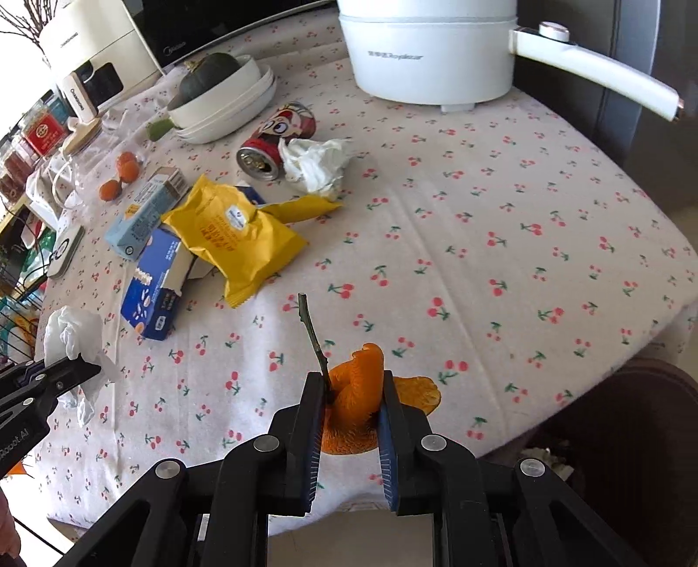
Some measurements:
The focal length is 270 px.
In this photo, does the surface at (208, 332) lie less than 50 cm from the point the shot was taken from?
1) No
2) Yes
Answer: 2
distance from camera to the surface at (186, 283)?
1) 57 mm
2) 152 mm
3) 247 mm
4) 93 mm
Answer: 3
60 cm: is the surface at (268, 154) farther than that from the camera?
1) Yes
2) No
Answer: 2
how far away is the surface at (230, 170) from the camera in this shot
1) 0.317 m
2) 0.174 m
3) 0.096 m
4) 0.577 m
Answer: 1
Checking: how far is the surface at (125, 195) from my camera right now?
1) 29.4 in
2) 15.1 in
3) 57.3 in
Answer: 2
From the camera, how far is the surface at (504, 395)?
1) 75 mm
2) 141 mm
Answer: 2
